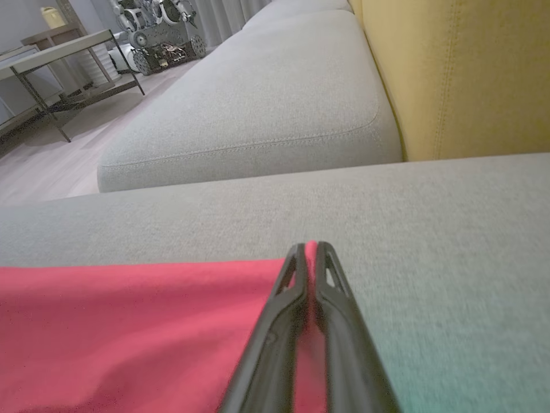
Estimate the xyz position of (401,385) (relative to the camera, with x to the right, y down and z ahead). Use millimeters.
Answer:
(56, 80, 114)

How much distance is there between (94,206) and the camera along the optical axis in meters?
0.34

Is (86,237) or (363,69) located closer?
(86,237)

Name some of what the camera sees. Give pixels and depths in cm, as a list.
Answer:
- garment [112, 333]: 15.6 cm
- low table [43, 58]: 174.4 cm

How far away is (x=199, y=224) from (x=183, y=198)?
2.41 inches

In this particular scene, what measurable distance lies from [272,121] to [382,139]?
177mm

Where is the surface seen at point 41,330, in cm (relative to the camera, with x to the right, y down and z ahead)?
(-13.5, 7.2, 16.9)

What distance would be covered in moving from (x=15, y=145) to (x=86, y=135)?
73.8 cm

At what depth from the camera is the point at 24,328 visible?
0.565 feet

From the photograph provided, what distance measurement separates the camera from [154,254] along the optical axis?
231mm

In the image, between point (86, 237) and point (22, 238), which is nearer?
point (86, 237)

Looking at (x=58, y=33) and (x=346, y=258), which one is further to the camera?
(x=58, y=33)

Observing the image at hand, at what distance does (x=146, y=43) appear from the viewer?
112.86 inches

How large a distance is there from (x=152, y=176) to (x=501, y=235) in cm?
50.1

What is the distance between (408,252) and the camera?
0.551ft

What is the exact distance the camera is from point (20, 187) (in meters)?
1.53

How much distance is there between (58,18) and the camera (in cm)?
256.8

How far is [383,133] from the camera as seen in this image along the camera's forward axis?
1.424 ft
